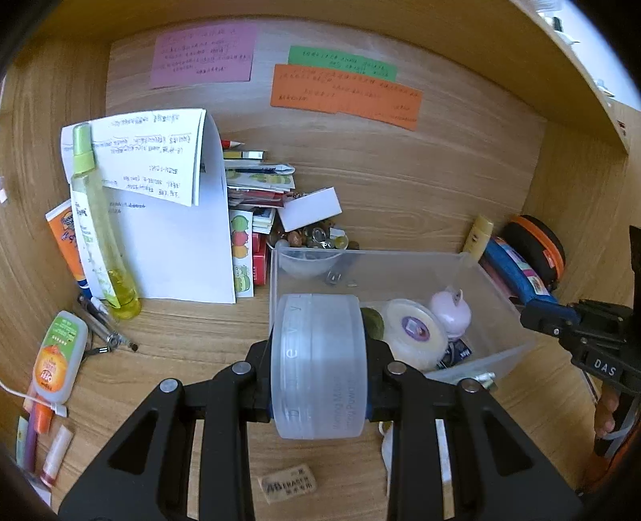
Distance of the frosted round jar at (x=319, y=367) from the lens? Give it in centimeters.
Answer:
7.3 cm, roughly.
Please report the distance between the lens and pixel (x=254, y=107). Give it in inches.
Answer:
10.5 in.
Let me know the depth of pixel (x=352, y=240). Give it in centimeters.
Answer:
That's 39.8 cm.
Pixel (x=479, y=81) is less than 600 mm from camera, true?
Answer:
Yes
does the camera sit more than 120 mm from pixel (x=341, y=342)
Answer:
No
